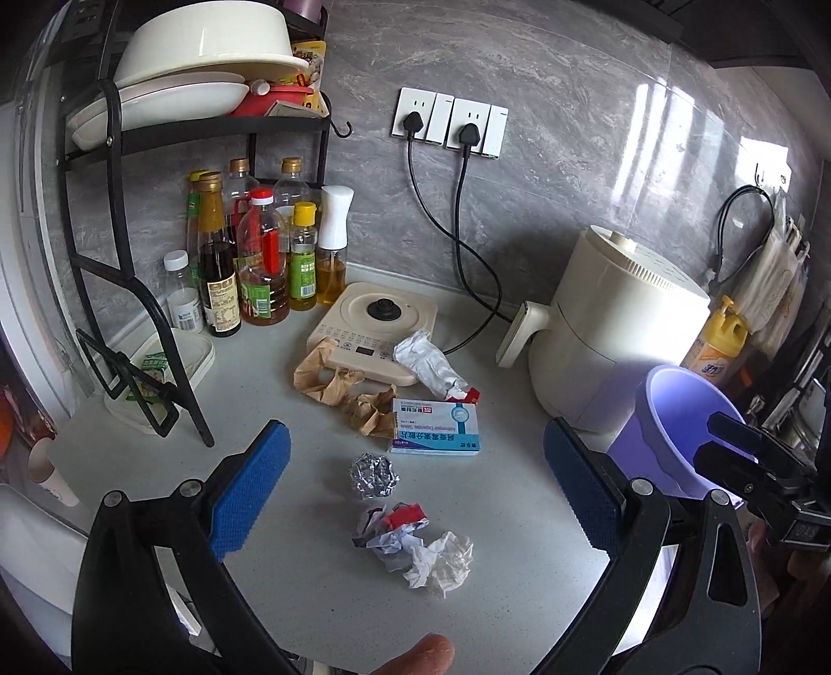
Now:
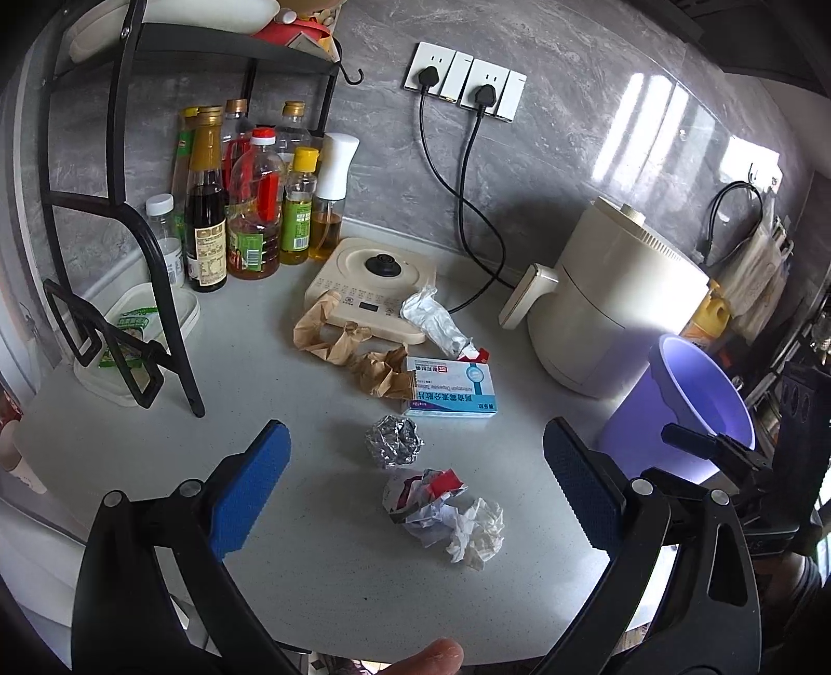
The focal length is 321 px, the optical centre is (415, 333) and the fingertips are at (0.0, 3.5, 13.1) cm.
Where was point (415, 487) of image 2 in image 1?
[375, 518]
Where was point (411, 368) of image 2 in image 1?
[395, 410]
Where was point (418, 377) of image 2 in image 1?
[401, 418]
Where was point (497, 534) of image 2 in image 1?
[463, 566]
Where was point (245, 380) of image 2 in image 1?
[250, 417]
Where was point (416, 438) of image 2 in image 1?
[391, 474]
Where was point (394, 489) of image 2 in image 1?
[363, 518]
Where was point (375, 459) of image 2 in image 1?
[354, 491]
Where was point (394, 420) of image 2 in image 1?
[371, 458]
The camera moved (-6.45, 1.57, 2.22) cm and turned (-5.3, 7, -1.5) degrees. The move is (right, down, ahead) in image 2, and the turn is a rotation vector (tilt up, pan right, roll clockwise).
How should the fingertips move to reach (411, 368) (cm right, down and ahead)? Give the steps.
Match in image 1: (395, 410)
Lens distortion: small
Without the rotation = (395, 410) rotated by (5.3, -7, 1.5) degrees = (354, 379)
Shift in x = 354 - 411 = -57 px
Pixels from centre = 354 - 415 = -61 px
Depth = (focal length * move right - pixels from centre * move ahead) / shift = (321 * (-6.45) - (-61) * 2.22) / (-57) = (-2070.45 - (-135.42)) / (-57) = -1935.03 / (-57) = 33.9 cm
Right of the camera = (x - centre x) * depth / focal length = (411 - 415) * 33.9 / 321 = -0.4 cm
Down from the camera = (y - centre y) * depth / focal length = (368 - 333) * 33.9 / 321 = 3.7 cm
From the fingertips = (right, down, depth) - fingertips = (-0.4, 3.7, 33.9) - (0.0, 3.5, 13.1) = (-0.4, 0.2, 20.8) cm
Between the fingers? no
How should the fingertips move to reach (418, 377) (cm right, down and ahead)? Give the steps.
Match in image 1: (401, 418)
Lens distortion: small
Without the rotation = (401, 418) rotated by (5.3, -7, 1.5) degrees = (360, 387)
Shift in x = 360 - 418 = -58 px
Pixels from centre = 360 - 415 = -55 px
Depth = (focal length * move right - pixels from centre * move ahead) / shift = (321 * (-6.45) - (-55) * 2.22) / (-58) = (-2070.45 - (-122.1)) / (-58) = -1948.35 / (-58) = 33.6 cm
Right of the camera = (x - centre x) * depth / focal length = (418 - 415) * 33.6 / 321 = 0.3 cm
Down from the camera = (y - centre y) * depth / focal length = (377 - 333) * 33.6 / 321 = 4.6 cm
From the fingertips = (right, down, depth) - fingertips = (0.3, 4.6, 33.6) - (0.0, 3.5, 13.1) = (0.3, 1.1, 20.5) cm
Between the fingers? no
